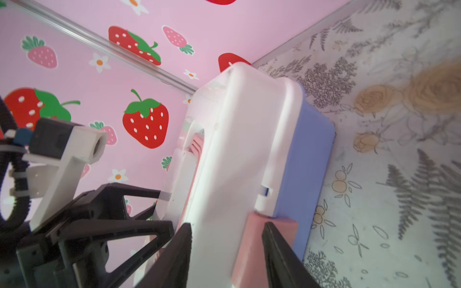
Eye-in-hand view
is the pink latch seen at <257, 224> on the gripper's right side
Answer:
yep
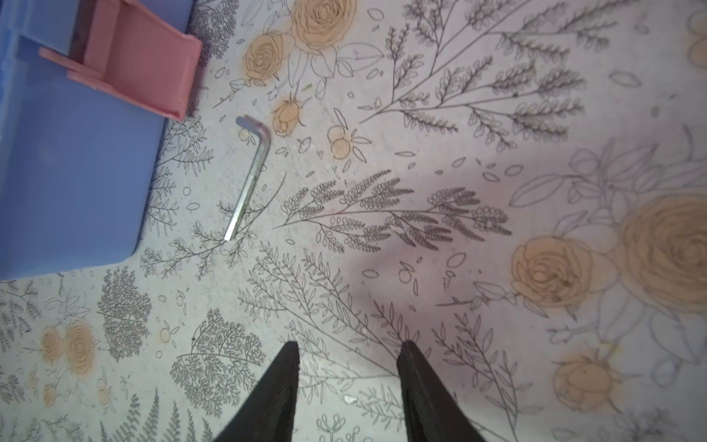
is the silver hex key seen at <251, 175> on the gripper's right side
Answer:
nope
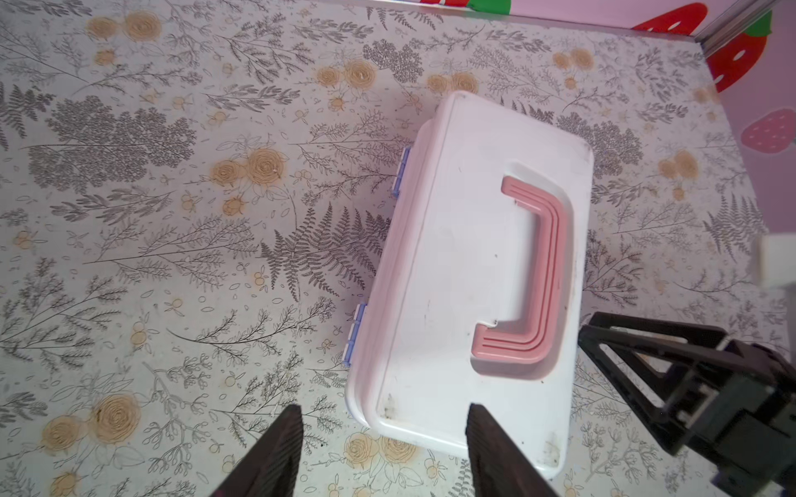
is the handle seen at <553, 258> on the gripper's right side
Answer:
yep
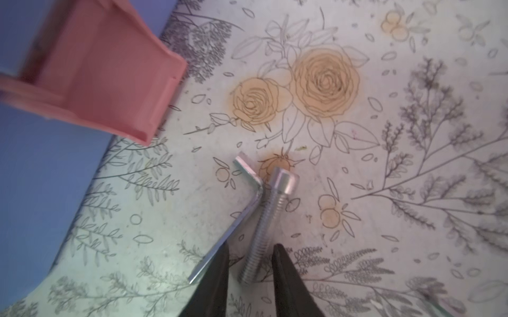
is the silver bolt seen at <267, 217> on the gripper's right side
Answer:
yep
